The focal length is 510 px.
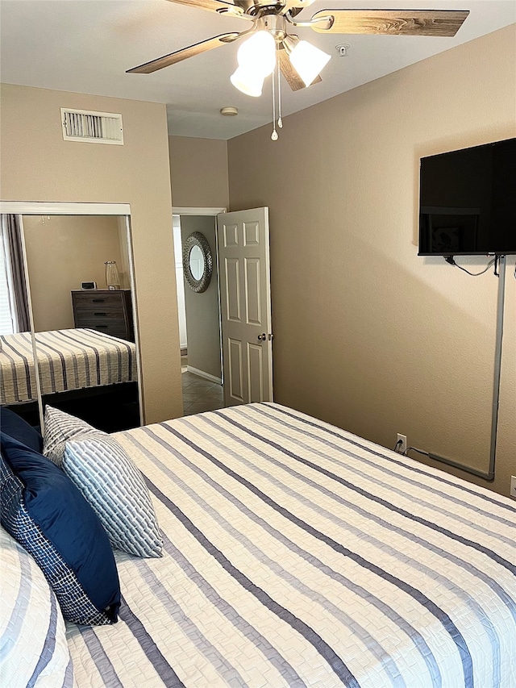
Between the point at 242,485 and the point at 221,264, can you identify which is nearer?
the point at 242,485

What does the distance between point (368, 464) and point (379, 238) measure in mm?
1778

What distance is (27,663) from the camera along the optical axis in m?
0.99

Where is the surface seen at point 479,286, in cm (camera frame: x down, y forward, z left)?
(-31, 278, -121)

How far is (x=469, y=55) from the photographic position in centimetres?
268

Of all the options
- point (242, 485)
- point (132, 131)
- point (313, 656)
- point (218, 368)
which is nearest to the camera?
point (313, 656)

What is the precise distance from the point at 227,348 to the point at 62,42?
304 cm

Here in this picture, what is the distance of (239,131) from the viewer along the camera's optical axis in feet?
14.7

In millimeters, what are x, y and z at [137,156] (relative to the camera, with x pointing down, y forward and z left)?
(-1334, 3617, 856)

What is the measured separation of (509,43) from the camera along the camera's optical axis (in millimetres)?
2496

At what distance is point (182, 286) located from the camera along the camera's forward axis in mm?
6996

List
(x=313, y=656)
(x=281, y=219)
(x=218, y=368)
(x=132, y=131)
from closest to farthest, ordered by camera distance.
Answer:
(x=313, y=656) < (x=132, y=131) < (x=281, y=219) < (x=218, y=368)

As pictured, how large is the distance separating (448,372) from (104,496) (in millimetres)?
2209

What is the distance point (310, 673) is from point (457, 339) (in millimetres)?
2233

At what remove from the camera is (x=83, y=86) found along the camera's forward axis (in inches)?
126

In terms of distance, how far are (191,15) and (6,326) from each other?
214cm

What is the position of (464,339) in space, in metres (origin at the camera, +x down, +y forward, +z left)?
(-0.02, 2.91, -1.18)

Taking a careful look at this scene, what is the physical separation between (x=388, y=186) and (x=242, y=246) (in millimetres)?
1596

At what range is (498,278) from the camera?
2676mm

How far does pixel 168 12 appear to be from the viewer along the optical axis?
2.21 meters

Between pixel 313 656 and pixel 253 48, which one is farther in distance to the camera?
pixel 253 48

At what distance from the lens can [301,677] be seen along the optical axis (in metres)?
1.11

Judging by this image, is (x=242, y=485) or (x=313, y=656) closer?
(x=313, y=656)
